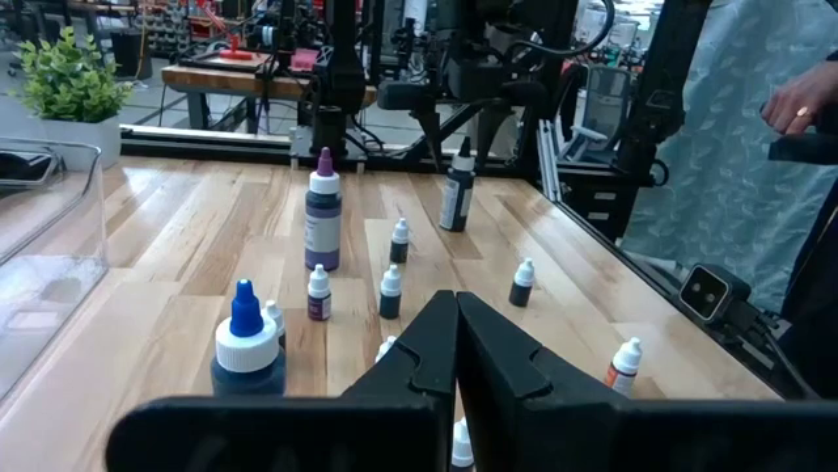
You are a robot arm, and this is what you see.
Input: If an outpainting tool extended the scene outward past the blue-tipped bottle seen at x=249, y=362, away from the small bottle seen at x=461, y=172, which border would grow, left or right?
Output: left
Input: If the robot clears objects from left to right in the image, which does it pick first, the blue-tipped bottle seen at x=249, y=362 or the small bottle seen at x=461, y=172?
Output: the blue-tipped bottle
